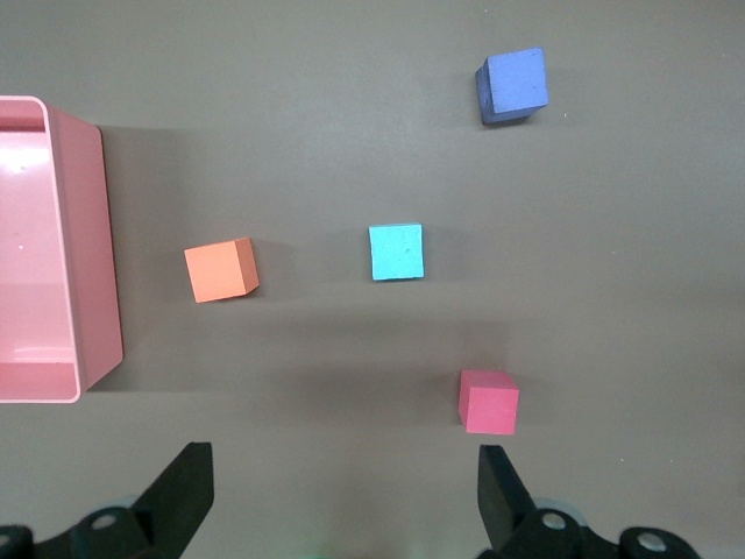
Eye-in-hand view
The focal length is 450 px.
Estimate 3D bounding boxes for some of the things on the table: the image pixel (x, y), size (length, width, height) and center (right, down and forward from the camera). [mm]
1. blue cube: [510, 85], [65, 64, 62], [151, -210, 502] mm
2. orange cube: [219, 270], [69, 62, 60], [-173, -14, 541] mm

